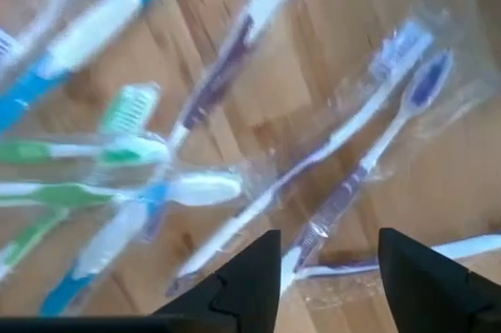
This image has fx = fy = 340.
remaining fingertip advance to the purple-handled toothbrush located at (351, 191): 0.057 meters.
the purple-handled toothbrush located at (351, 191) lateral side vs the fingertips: Right.
